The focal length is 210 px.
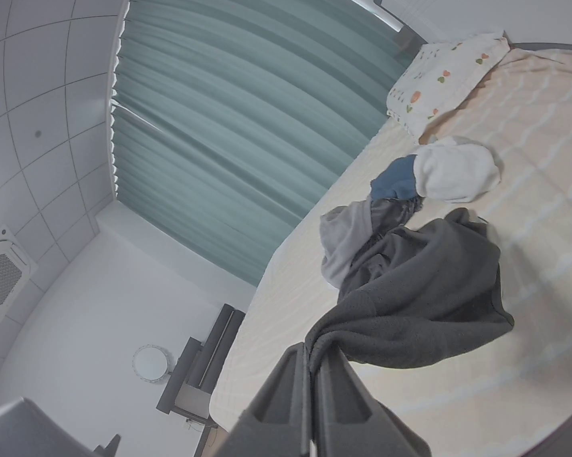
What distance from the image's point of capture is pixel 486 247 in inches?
7.11

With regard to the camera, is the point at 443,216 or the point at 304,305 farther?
the point at 304,305

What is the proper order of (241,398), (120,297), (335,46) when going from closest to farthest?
(241,398) → (335,46) → (120,297)

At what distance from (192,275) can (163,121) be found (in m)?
2.062

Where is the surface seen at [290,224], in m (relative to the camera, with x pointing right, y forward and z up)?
(0.046, 2.177, 0.041)

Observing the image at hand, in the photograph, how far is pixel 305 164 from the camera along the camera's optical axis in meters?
1.701

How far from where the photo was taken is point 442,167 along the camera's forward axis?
29.1 centimetres

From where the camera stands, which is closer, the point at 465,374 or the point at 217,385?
the point at 465,374

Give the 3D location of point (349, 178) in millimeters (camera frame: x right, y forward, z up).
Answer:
(350, 1103, 282)

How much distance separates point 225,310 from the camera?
2813 mm

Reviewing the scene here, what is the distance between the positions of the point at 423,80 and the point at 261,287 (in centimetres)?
160.9

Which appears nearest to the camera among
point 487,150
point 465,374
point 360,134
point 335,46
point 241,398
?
point 465,374

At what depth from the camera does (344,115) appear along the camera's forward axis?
1.356 meters

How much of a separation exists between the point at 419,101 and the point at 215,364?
3073 millimetres

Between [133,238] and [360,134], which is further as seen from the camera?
[133,238]

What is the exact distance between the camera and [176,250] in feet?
9.717

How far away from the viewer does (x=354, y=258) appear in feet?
1.581

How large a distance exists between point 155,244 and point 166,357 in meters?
1.615

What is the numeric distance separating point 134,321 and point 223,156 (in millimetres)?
2531

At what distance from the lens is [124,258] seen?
107.70 inches

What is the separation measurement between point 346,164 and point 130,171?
8.801 feet

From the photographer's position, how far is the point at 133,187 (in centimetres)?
255.2

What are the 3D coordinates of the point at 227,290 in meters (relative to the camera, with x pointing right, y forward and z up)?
(-0.894, 3.007, -0.917)
